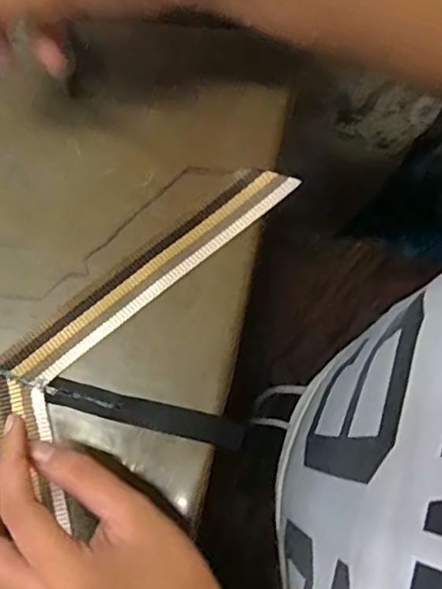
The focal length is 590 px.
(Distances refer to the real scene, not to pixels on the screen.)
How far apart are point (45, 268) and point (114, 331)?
0.195 ft

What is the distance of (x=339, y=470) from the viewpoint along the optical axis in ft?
0.939

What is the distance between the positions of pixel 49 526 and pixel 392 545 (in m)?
0.133

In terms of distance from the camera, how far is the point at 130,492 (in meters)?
0.263

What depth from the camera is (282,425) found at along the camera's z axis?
0.462 metres

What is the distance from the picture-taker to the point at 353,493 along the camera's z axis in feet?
0.859

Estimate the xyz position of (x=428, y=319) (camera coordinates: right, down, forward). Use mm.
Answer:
(78, 10, 247)

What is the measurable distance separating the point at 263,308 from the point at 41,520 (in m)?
0.296

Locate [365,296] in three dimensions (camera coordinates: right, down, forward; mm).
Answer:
(110, 2, 495)

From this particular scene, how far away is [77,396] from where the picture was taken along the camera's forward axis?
12.84 inches

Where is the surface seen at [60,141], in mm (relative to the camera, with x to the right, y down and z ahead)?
(-105, -99, 365)

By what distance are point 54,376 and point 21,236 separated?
3.61 inches

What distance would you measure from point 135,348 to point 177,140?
0.451ft

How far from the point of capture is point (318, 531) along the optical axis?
29.0 cm

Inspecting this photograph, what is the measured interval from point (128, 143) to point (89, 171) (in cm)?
3.2

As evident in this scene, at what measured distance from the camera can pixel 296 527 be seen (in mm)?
329

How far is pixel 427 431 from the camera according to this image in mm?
230

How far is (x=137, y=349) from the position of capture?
341 millimetres
